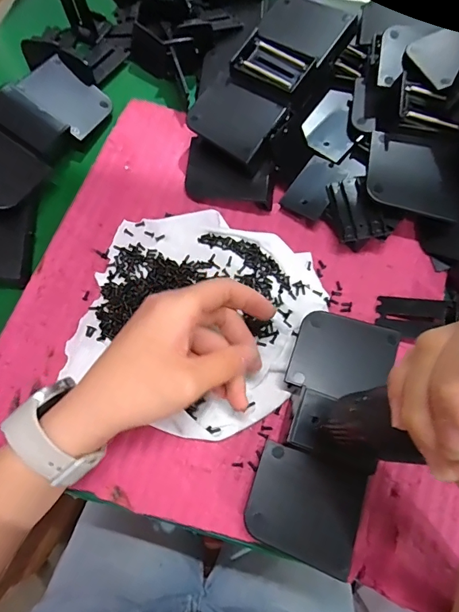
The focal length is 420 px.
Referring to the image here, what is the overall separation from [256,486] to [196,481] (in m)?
0.045

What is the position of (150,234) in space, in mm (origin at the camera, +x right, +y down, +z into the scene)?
(-65, -59, 350)

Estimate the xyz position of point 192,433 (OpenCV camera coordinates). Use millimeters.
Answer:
(-26, 89, 292)

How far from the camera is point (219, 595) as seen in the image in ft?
1.597

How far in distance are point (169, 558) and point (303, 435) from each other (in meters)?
0.316

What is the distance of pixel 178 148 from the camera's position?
0.385 meters

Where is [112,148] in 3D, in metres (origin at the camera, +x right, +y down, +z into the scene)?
(-0.103, -0.139, 0.378)

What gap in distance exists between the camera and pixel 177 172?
1.233 ft

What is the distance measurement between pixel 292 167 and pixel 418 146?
0.098 metres

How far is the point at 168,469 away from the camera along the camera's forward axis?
0.945 ft

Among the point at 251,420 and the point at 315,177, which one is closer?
the point at 251,420

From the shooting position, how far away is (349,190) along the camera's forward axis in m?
0.344

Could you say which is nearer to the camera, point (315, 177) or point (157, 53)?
point (315, 177)

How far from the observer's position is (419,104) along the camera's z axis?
0.334 metres

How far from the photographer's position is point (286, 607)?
0.448 meters

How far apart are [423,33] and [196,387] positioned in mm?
336

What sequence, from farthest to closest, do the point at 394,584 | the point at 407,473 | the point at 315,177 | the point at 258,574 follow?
the point at 258,574
the point at 315,177
the point at 407,473
the point at 394,584

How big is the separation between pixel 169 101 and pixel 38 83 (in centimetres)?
11.6

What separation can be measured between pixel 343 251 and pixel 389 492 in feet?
0.608

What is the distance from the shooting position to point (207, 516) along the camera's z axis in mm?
279

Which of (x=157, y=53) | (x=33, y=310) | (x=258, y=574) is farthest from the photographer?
(x=258, y=574)

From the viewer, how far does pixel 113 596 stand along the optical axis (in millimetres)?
438

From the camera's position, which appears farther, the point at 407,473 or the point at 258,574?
the point at 258,574
